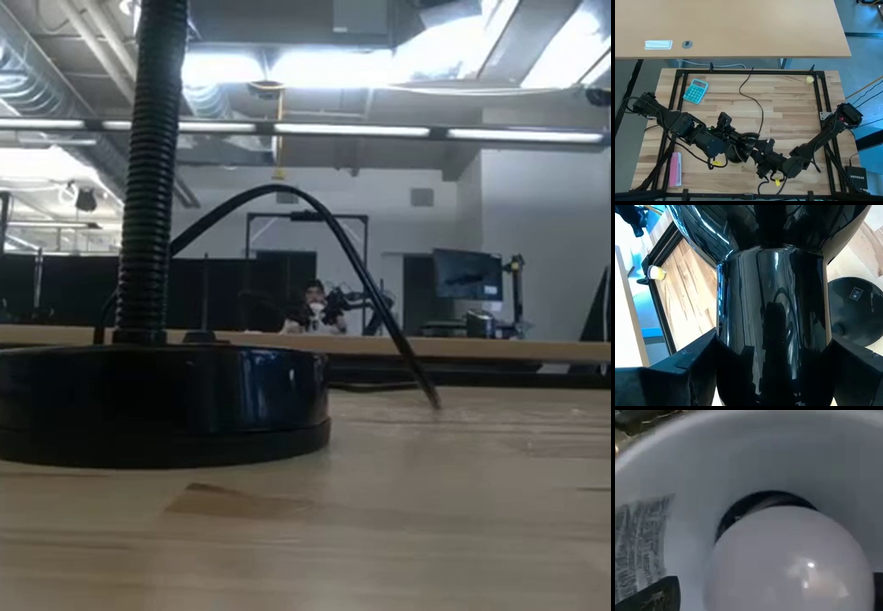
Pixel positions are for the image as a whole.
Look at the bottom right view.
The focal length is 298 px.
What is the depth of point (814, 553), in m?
0.091
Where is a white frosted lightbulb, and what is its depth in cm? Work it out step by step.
Pixel: (789, 595)
Edge pixels: (708, 581), (872, 602)
Apparent size = √((872 − 708)² + (602 − 581)²) = 165 px
Physical size ≈ 5.4 cm
Depth = focal length × physical size ÷ apparent size = 298 × 5.4 ÷ 165 = 9.8 cm
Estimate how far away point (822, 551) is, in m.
0.092
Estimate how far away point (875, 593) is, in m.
0.099
